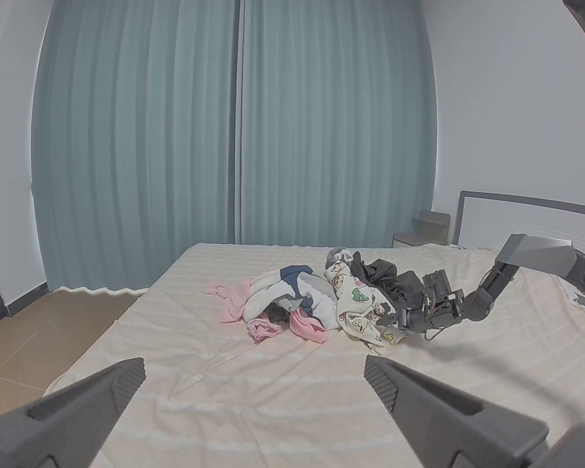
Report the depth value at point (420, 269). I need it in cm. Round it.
118 cm
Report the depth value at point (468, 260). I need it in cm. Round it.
115 cm
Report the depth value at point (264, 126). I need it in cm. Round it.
152 cm
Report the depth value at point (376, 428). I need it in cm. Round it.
31 cm
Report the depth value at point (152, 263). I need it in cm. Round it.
151 cm
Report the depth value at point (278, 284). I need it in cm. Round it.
60 cm
